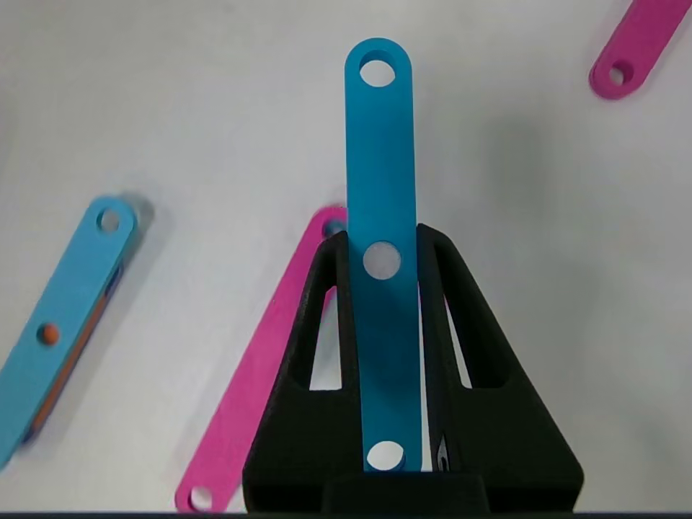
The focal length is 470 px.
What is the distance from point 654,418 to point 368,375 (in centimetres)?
12.3

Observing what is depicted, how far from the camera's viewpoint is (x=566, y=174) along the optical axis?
7.14 inches

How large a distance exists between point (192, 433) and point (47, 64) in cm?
16.4

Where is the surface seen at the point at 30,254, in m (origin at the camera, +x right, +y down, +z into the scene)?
(-0.130, -0.002, 0.192)

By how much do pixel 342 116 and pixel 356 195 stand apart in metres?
0.070

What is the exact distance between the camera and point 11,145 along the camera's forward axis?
0.195m

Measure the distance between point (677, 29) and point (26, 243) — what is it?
0.274 m

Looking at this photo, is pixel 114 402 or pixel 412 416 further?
pixel 114 402

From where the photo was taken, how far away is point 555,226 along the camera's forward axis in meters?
0.180

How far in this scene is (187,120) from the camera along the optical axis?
0.191 meters

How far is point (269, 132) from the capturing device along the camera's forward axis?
0.619ft

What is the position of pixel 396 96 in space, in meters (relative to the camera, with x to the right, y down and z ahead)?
(0.014, -0.045, 0.130)

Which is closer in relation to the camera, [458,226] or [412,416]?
[412,416]

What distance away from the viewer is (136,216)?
190mm

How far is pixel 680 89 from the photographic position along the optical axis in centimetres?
18.1

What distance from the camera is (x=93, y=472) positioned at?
0.611ft

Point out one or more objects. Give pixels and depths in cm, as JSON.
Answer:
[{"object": "long blue holed strip", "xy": [382, 238], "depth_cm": 12.9}]
